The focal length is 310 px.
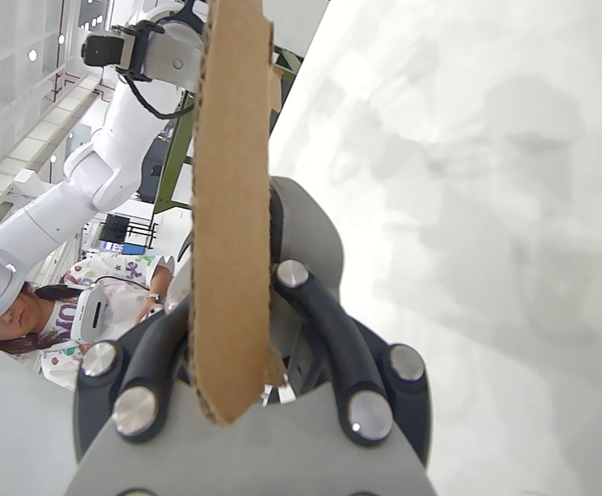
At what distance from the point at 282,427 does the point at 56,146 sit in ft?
23.372

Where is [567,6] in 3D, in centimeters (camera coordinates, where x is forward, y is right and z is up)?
(19.7, 19.3, 16.9)

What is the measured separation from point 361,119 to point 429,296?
0.238 metres

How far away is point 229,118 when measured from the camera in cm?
6.6

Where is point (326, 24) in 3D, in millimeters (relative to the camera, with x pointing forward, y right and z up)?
(498, 48, 399)

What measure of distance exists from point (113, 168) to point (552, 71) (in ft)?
1.710

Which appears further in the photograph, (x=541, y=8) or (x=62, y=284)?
(x=62, y=284)

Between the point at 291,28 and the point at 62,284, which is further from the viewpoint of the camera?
the point at 291,28

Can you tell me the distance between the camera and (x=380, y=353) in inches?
3.24

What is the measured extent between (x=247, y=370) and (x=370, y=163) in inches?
13.46

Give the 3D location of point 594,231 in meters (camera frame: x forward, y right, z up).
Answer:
(0.188, 0.173, 0.009)

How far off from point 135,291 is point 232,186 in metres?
1.053

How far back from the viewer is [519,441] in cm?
21.5

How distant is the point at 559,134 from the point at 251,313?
24.6cm

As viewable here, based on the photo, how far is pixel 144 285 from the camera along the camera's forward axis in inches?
39.77

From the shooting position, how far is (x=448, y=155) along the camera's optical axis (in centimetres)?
28.1

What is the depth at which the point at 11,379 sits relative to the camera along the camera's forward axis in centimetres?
37.1

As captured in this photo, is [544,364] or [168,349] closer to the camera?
[168,349]

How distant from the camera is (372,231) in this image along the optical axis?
0.361 meters

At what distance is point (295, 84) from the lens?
0.587 metres

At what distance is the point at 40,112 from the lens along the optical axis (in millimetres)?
5107

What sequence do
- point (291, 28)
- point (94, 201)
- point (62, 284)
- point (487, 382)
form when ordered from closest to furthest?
point (487, 382) → point (94, 201) → point (62, 284) → point (291, 28)

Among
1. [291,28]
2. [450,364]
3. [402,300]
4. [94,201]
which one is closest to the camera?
[450,364]
